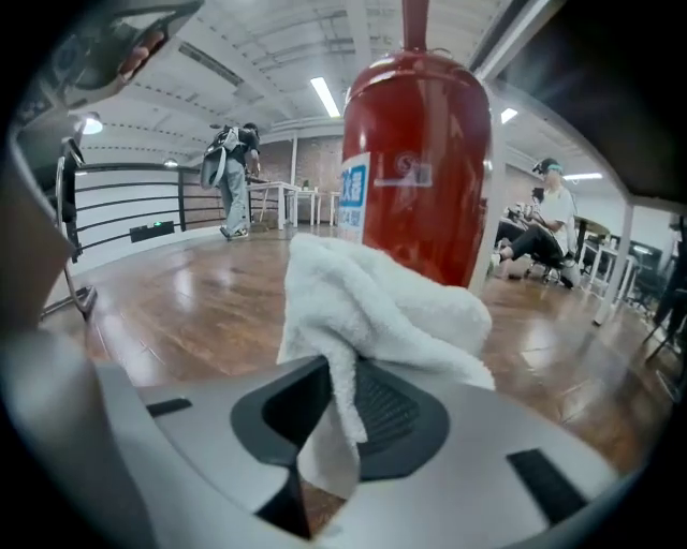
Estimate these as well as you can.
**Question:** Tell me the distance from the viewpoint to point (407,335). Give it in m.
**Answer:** approx. 0.08 metres

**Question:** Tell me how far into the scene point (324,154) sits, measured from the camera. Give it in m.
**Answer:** approx. 3.64 metres

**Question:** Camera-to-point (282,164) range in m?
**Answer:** approx. 3.87 metres

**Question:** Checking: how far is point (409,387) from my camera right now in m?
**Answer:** approx. 0.07 metres

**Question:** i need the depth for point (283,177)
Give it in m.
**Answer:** approx. 3.98 metres

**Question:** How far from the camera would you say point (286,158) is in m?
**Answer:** approx. 3.80 metres

